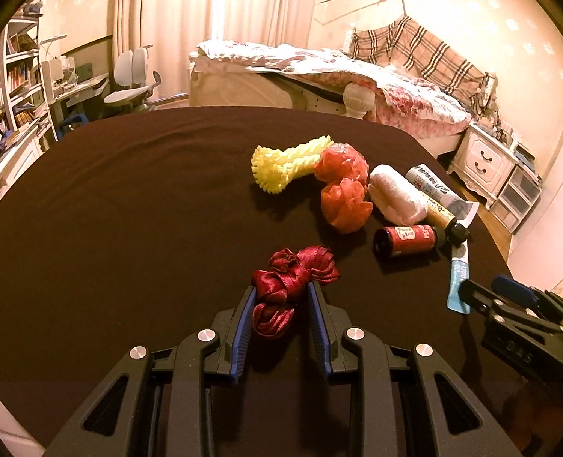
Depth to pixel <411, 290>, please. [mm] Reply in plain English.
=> The camera is 146 millimeters from pixel <411, 290>.
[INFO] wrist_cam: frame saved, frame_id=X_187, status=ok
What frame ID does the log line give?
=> The frame ID is X_187.
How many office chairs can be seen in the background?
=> There is one office chair in the background.
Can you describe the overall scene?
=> A robot gripper is reaching over a dark tabletop, with a shiny, twisted dark red item by its fingertips. A group of small colourful items lies farther back on the table. Behind it is a bedroom with a bed, shelves and a white bedside cabinet.
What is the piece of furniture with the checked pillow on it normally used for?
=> It is a bed, which is normally used for sleeping or resting.
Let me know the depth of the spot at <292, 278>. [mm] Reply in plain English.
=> That's 115 millimeters.
